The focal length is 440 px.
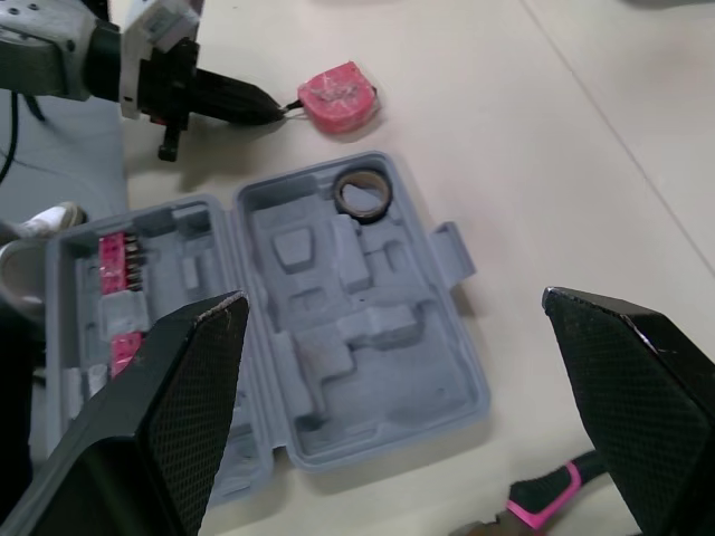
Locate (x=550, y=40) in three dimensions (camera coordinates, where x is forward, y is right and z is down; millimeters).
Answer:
(401, 175, -207)

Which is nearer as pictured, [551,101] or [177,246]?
[177,246]

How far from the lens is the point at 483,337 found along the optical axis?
10.99 inches

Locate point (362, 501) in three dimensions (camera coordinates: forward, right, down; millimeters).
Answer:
(242, 2, 131)

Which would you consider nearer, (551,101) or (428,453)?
(428,453)

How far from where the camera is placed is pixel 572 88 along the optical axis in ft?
1.23

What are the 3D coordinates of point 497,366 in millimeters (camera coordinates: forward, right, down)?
(271, 86, 62)

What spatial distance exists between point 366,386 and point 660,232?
0.785ft

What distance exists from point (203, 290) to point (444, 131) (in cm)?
22.2

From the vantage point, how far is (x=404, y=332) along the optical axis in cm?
27.7

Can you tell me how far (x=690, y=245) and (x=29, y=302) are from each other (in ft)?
1.65

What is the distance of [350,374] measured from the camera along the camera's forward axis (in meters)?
0.27

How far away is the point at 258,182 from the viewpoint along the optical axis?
0.32m

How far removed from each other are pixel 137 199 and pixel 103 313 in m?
0.10

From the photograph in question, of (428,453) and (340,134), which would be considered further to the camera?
(340,134)

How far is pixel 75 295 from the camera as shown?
0.981 ft

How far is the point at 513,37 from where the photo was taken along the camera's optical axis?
1.321ft

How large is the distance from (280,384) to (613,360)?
21.0cm

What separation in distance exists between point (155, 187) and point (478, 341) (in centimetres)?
26.4

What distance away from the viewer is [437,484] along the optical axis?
24.5 centimetres

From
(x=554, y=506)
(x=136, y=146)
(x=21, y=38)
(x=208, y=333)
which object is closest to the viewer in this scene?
(x=208, y=333)

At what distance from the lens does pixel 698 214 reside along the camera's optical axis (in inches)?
12.64

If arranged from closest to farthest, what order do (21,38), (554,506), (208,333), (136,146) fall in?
1. (208,333)
2. (554,506)
3. (21,38)
4. (136,146)
